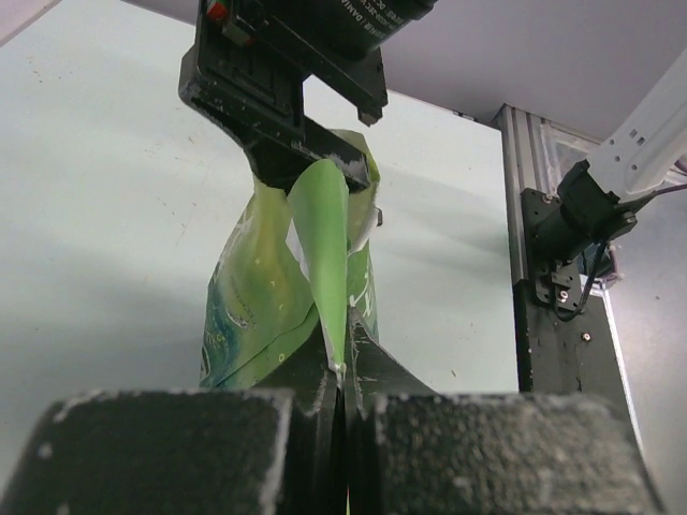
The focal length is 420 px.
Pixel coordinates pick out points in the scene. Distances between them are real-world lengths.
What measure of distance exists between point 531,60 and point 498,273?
0.394 meters

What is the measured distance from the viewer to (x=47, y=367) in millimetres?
350

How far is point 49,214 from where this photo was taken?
0.424 m

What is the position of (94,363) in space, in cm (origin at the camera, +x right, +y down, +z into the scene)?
(-21.9, 8.6, 36.0)

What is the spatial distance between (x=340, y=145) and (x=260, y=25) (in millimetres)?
66

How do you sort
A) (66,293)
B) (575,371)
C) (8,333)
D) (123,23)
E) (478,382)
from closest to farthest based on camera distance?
(8,333)
(66,293)
(478,382)
(575,371)
(123,23)

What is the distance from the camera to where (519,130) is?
717 mm

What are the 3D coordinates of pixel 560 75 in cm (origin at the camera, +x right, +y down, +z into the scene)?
(35.7, -31.6, 69.7)

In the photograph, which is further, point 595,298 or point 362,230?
point 595,298

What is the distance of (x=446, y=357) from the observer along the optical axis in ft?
1.480

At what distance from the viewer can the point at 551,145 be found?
0.716m

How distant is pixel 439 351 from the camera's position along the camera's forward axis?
1.488 feet

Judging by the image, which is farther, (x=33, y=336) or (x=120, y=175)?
(x=120, y=175)

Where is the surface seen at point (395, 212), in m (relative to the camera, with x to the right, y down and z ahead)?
(0.061, -0.066, 0.545)

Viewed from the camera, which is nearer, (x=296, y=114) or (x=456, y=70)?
(x=296, y=114)

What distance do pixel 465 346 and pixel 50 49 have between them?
0.652 meters

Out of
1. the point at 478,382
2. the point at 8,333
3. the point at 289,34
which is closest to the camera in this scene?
the point at 289,34

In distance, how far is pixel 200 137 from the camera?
531 mm

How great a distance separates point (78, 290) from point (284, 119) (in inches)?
12.79

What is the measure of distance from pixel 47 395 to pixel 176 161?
0.285 m

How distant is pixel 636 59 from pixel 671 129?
15.57 inches

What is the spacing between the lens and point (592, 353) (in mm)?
496

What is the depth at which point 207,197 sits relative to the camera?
19.04 inches
